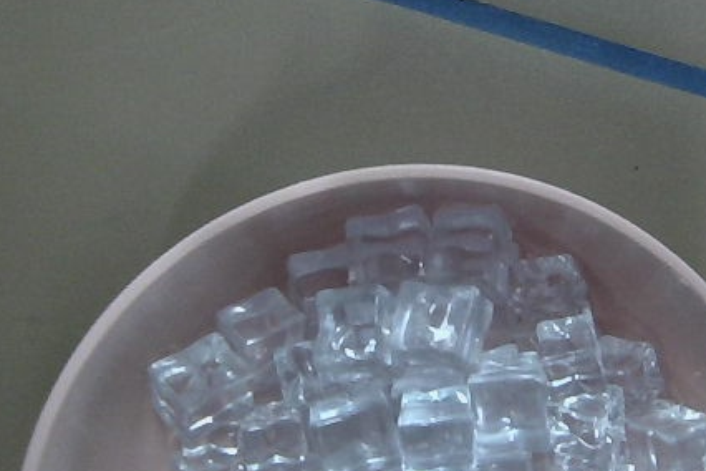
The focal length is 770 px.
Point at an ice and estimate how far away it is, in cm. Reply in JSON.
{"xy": [385, 244], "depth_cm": 22.7}
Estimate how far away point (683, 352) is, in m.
0.226
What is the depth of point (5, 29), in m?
0.282
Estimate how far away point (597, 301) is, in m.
0.244
